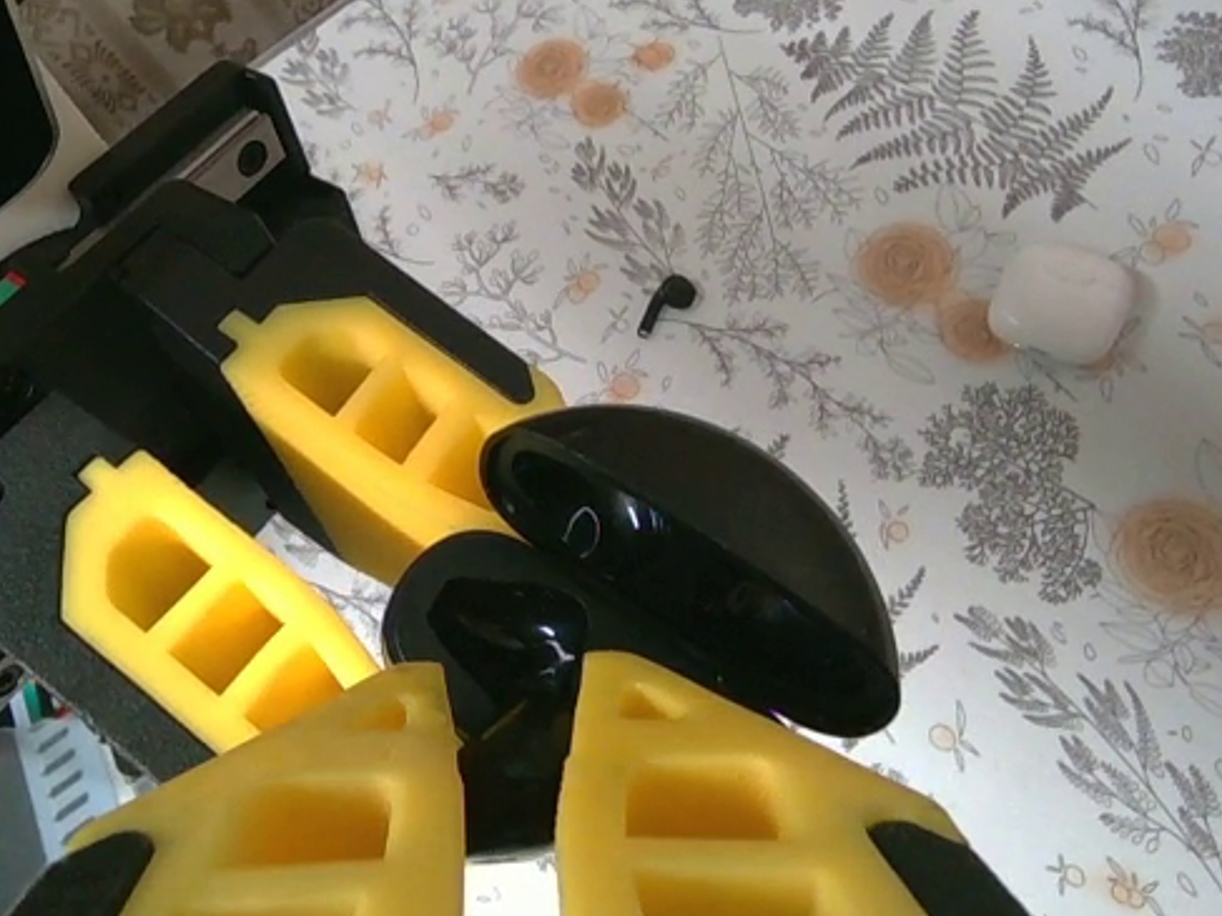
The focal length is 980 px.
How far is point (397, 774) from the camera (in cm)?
7.1
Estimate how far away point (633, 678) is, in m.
0.09
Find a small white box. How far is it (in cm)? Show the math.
Position in the image: (1065, 302)
Edges: (1046, 353), (1080, 248)
Apparent span = √((1080 − 1046)² + (353 − 248)²) = 110 px
True span ≈ 4.4 cm
Depth = focal length × true span ÷ apparent span = 980 × 4.4 ÷ 110 = 39.2 cm
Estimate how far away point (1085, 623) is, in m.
0.34
